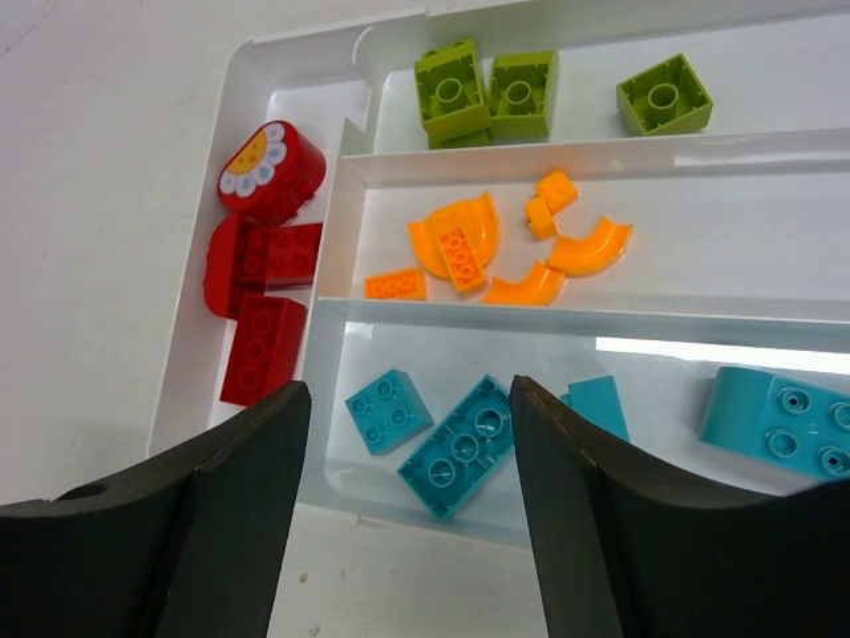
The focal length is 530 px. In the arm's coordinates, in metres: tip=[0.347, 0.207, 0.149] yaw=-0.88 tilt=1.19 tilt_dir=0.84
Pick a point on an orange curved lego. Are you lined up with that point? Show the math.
Orange curved lego: pixel (579, 258)
Going straight down, the gripper lands at: (498, 424)
Gap right in the picture ≈ 0.043 m
Gap up in the picture ≈ 0.077 m
Picture right, in the arm's axes = (cos(yaw), sin(yaw)) = (cos(-0.88), sin(-0.88)) = (0.637, -0.771)
Picture up, in the arm's axes = (-sin(yaw), cos(yaw)) = (0.771, 0.637)
Move = gap right * picture right + gap up * picture up = 0.043 * (0.637, -0.771) + 0.077 * (0.771, 0.637) = (0.087, 0.016) m
New position = tip + move = (0.347, 0.207) + (0.087, 0.016) = (0.434, 0.223) m
Length of the move = sqrt(0.087^2 + 0.016^2) = 0.088 m
Lined up (within 0.02 m)? 0.088 >= 0.02, so no
